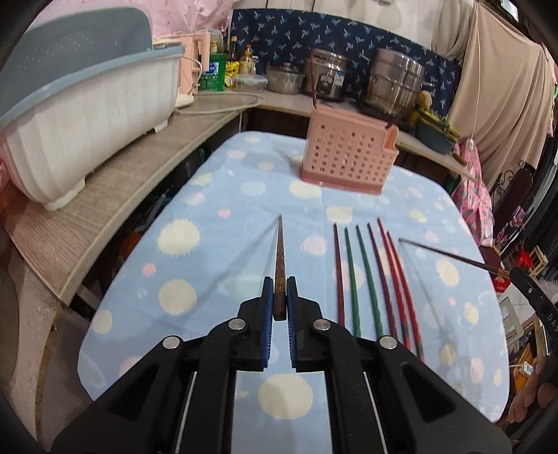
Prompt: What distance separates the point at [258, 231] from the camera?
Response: 31.0 cm.

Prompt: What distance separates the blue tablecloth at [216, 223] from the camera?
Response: 30.9 cm.

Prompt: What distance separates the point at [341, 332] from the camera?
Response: 6.9 cm.

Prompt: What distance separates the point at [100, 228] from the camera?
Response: 18.8 cm.

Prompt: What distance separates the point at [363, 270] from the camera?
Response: 28.5 cm.

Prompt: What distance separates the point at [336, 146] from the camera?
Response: 36.2 cm.

